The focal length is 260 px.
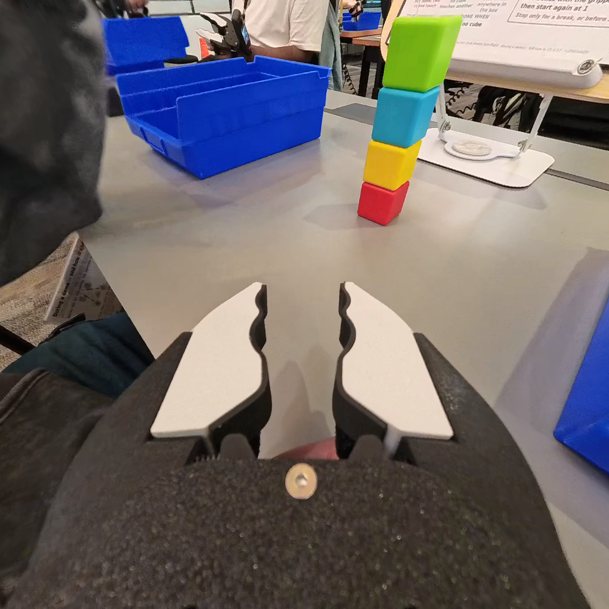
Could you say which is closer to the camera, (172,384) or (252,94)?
(172,384)

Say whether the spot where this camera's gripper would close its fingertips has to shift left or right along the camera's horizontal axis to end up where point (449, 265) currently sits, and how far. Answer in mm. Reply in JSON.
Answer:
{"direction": "right", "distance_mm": 150}

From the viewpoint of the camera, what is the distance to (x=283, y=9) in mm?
967

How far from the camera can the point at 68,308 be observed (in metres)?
0.661

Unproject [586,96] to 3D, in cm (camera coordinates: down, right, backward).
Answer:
(-22.0, 30.0, -27.1)

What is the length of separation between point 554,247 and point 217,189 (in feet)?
1.399

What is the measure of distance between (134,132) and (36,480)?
508 mm

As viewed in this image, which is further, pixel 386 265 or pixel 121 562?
pixel 386 265

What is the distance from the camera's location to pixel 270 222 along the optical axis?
0.318m

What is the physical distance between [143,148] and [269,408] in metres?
0.596

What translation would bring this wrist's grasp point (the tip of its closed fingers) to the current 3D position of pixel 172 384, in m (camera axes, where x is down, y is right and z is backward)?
(0.032, -0.037, 0.071)

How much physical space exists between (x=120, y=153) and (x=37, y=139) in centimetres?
30.4

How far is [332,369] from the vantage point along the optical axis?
191mm

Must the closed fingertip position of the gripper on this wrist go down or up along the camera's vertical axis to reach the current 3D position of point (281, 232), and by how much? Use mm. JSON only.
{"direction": "up", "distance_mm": 76}

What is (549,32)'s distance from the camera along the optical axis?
27.4 cm

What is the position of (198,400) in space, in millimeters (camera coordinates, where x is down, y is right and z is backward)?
(26, -28, -68)

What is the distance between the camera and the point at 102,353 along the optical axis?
1.130 ft

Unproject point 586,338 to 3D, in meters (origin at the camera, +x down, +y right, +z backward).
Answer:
(0.028, 0.227, -0.206)

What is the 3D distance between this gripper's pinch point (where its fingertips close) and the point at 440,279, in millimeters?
172

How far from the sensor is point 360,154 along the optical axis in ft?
1.485

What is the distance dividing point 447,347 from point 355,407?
167 millimetres

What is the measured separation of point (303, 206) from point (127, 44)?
3.148 ft

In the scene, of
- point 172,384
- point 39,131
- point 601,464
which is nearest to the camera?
point 172,384

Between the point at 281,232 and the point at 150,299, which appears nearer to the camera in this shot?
the point at 150,299

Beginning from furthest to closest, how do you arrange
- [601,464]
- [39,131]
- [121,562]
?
[39,131] > [601,464] > [121,562]

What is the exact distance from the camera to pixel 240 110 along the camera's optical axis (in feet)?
1.201

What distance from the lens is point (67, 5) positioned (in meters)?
0.192
